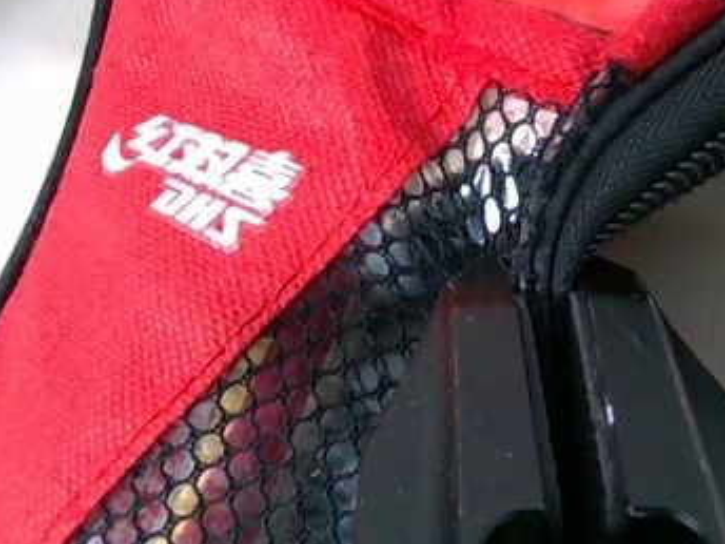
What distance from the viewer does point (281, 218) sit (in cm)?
10.8

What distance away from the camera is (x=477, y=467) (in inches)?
2.48

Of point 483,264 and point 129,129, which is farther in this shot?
point 129,129

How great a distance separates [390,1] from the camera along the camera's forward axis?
11.1 centimetres

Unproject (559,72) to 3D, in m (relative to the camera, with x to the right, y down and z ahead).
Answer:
(0.023, -0.023, 0.094)

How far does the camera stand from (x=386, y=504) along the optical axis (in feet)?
0.208

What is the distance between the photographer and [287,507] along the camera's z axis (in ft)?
0.338

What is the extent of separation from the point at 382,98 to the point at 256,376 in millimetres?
39

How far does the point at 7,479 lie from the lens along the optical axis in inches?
4.85

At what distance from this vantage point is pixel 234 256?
0.362 ft

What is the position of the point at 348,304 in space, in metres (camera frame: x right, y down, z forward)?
(-0.001, 0.004, 0.104)

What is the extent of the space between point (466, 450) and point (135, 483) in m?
0.062

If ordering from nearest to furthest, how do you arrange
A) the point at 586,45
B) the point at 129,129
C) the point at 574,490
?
the point at 574,490 → the point at 586,45 → the point at 129,129

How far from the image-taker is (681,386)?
68 millimetres

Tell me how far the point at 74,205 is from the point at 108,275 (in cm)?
1.6

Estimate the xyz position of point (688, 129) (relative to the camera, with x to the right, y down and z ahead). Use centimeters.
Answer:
(3.0, -1.3, 7.4)

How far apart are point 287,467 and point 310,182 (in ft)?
0.115

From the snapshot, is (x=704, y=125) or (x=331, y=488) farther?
(x=331, y=488)

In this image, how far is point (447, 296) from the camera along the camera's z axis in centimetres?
8.5

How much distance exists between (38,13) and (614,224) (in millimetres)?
181

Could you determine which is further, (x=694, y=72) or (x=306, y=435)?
(x=306, y=435)

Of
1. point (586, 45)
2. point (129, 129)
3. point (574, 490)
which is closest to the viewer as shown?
point (574, 490)

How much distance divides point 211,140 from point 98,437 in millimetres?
43
